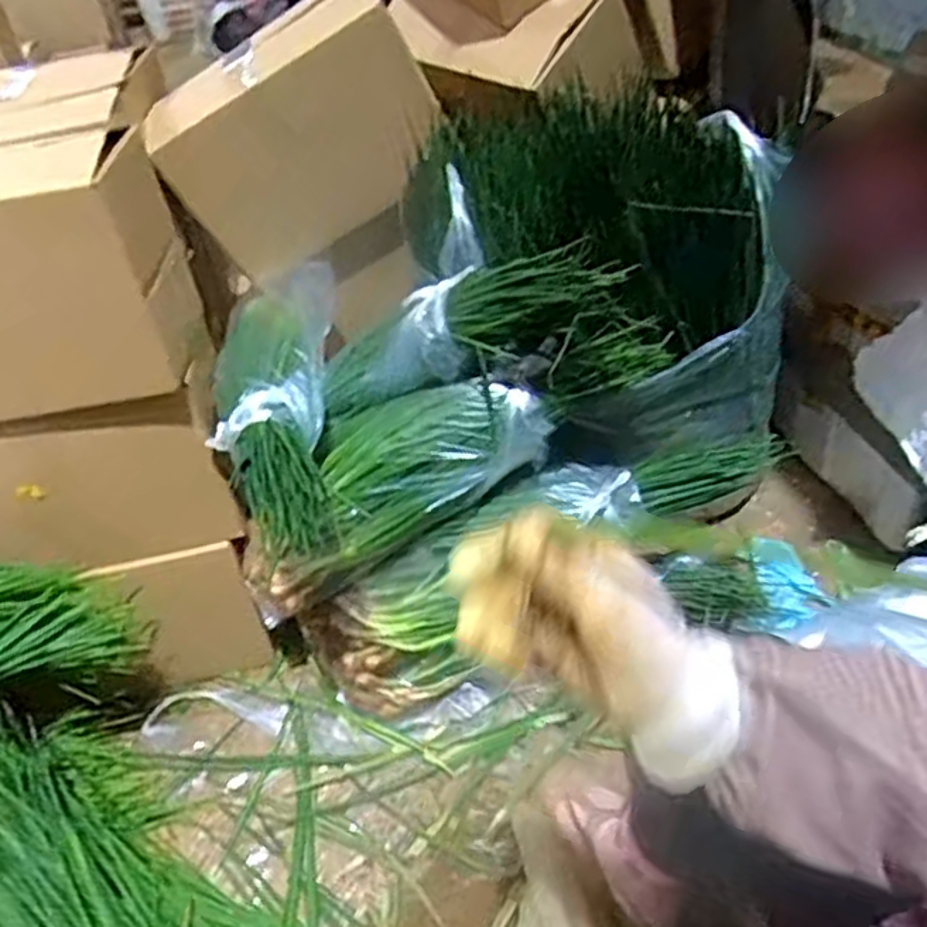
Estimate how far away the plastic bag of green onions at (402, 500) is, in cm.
102.1
